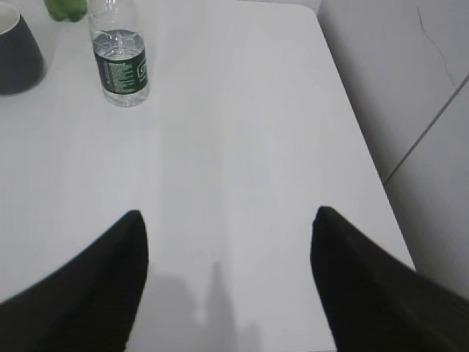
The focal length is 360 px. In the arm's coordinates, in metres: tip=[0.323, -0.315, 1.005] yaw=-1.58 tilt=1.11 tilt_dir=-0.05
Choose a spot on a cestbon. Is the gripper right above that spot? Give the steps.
Cestbon: at (121, 62)
Where the gripper would land: below the image
Error right in the image ≈ -0.111 m
Error up in the image ≈ 0.297 m
Image right, in the arm's axes = (cos(yaw), sin(yaw)) = (cos(-1.58), sin(-1.58)) = (-0.009, -1.000)
Image up, in the arm's axes = (-sin(yaw), cos(yaw)) = (1.000, -0.009)
Move = error right × image right + error up × image up = -0.111 × (-0.009, -1.000) + 0.297 × (1.000, -0.009) = (0.298, 0.108) m
New position = tip + move = (0.323, -0.315) + (0.298, 0.108) = (0.621, -0.207) m
Distance to move = √(0.298² + 0.108²) = 0.317 m
Lined up (within 0.02 m)? 0.317 ≥ 0.02, so no
